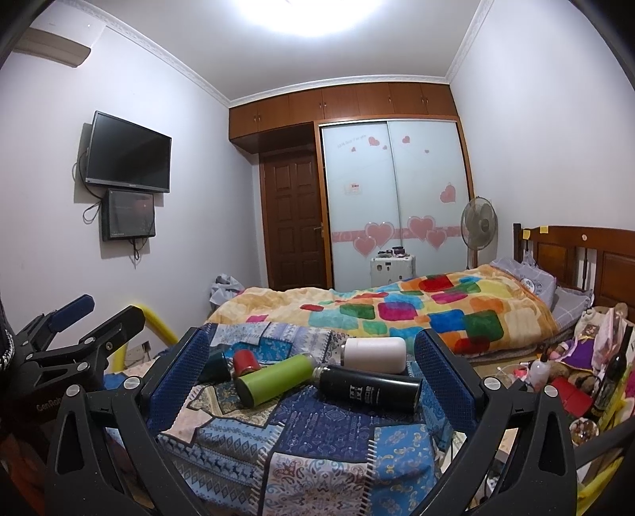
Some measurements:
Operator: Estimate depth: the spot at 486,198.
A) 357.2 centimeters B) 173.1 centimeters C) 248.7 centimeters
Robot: B)
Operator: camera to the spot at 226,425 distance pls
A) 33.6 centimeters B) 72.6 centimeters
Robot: A)
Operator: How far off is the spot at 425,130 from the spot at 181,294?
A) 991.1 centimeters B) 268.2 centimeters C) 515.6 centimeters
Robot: B)
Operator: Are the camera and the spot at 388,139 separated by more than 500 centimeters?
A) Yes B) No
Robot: B)
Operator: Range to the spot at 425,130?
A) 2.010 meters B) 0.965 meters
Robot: A)
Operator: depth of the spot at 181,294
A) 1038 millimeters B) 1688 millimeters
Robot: B)
